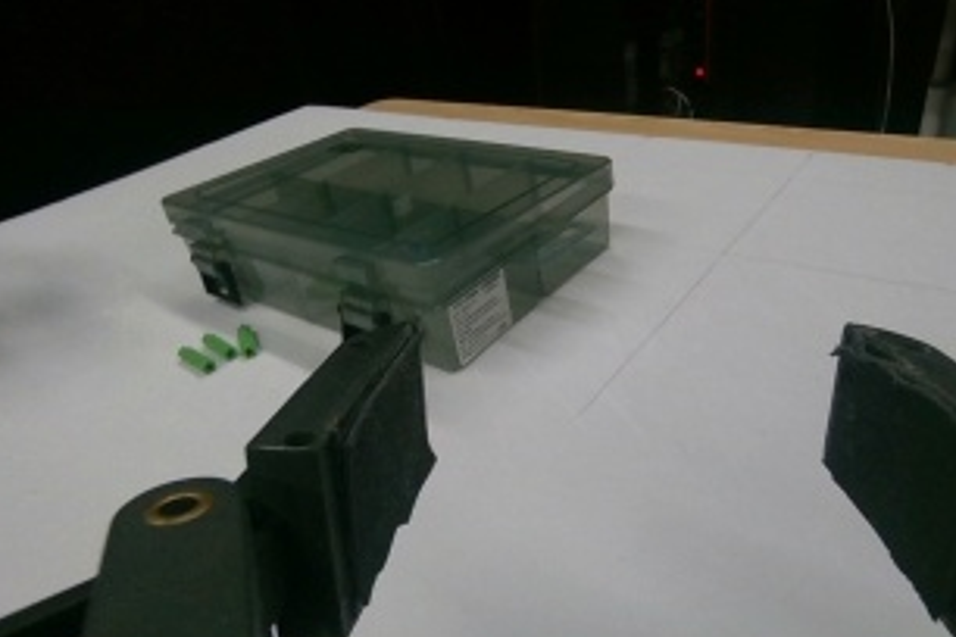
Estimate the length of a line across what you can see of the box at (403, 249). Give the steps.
Physical size ≈ 20.7 cm
Endpoints: (174, 223), (577, 269)
Size in pixels = √((577 − 174)² + (269 − 223)²) = 406 px
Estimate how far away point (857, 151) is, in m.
0.478
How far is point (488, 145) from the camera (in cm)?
37.8
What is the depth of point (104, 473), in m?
0.251
